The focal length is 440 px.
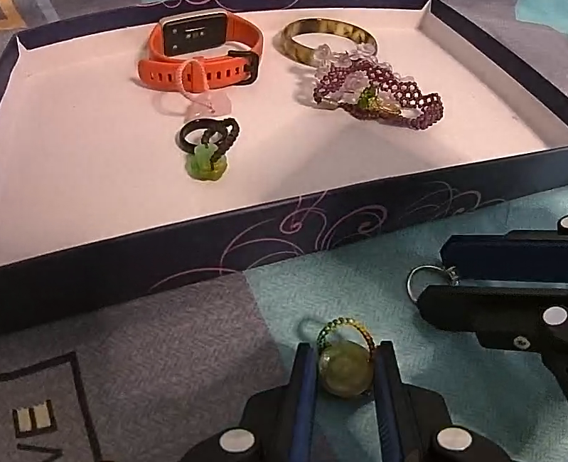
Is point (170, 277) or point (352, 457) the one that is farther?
point (170, 277)

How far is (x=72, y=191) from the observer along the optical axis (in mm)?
167

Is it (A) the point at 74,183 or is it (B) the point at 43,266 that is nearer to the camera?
(B) the point at 43,266

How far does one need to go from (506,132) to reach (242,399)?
20.5 cm

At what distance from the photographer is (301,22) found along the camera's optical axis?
10.70 inches

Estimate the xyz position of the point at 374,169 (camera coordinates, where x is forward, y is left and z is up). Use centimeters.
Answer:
(19.1, -4.0, 2.8)

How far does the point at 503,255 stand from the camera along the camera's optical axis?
13.8cm

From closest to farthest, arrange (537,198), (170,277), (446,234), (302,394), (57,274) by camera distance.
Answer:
(302,394)
(57,274)
(170,277)
(446,234)
(537,198)

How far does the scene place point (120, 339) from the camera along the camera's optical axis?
0.426 ft

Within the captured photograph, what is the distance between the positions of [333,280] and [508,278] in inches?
2.50

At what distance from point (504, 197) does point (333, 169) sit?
0.079 m

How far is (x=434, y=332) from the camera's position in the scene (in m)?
0.140

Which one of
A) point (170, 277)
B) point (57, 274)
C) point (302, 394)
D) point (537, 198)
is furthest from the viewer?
point (537, 198)

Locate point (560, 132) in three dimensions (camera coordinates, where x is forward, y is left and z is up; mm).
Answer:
(214, -159, 60)

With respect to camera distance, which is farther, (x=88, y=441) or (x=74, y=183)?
(x=74, y=183)

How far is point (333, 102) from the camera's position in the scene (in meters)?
0.215

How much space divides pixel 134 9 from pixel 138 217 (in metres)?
0.153

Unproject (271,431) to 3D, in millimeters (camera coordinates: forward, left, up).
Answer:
(84, 3, -41)

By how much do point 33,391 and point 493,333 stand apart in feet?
0.468

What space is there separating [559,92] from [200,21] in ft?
0.710

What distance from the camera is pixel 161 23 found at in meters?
0.228

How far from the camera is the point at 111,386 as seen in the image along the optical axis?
0.392 feet

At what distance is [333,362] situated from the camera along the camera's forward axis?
0.394ft
